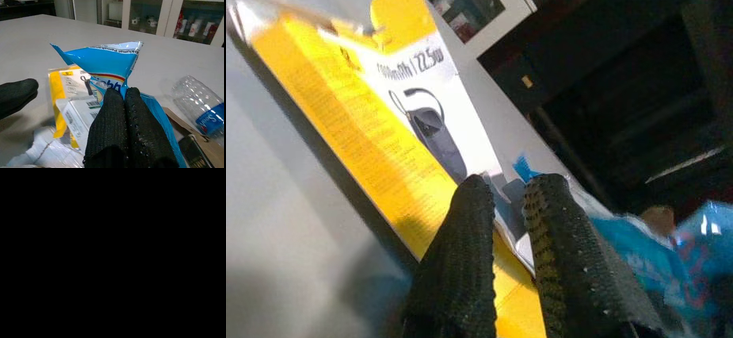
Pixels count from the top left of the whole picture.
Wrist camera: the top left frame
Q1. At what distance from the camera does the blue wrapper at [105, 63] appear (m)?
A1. The camera is 0.097 meters from the blue wrapper at [105, 63].

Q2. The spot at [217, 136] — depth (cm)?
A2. The depth is 17.8 centimeters.

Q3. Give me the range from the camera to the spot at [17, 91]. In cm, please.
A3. I'd say 15.3 centimeters.

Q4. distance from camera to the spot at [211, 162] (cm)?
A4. 13.4 centimeters or so.

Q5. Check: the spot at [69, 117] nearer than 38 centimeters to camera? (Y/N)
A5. Y

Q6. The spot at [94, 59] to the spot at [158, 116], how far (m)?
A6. Around 0.074 meters, point to point.

